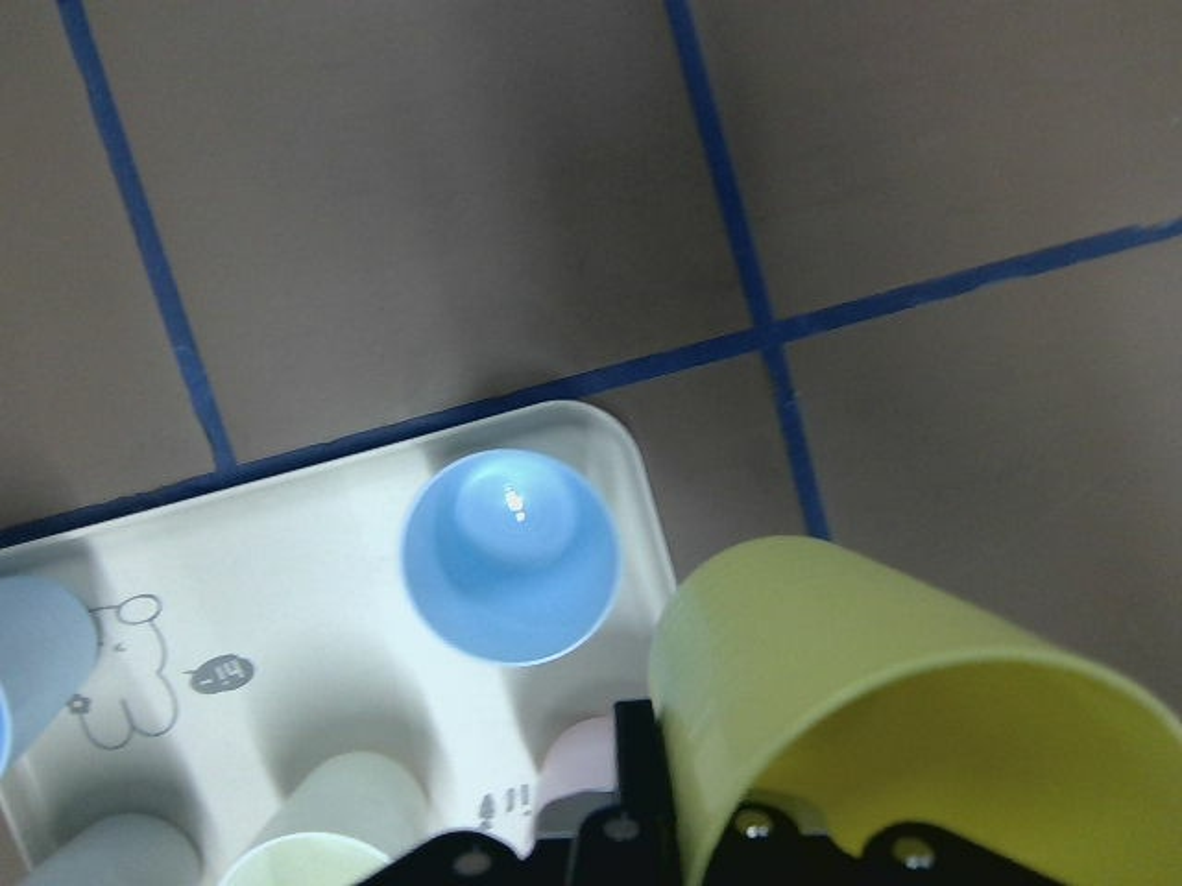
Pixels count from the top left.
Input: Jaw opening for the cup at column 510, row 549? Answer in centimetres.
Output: Approx. 7.9 centimetres
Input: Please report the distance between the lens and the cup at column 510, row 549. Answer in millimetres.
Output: Approx. 355 millimetres
